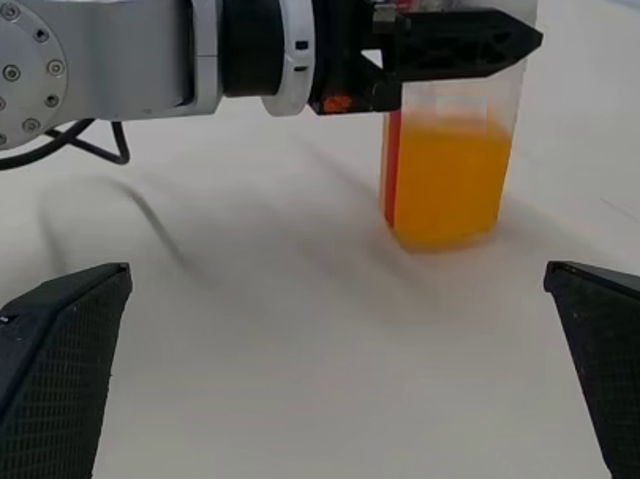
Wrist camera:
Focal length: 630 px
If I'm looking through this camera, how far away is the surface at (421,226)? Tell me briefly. 32.8 centimetres.
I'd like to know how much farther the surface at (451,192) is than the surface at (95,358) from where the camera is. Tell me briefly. It's 23.2 centimetres deeper.
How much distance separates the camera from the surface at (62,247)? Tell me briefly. Somewhere near 32.0 centimetres.
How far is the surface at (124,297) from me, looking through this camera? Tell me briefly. Roughly 9.5 centimetres from the viewpoint.
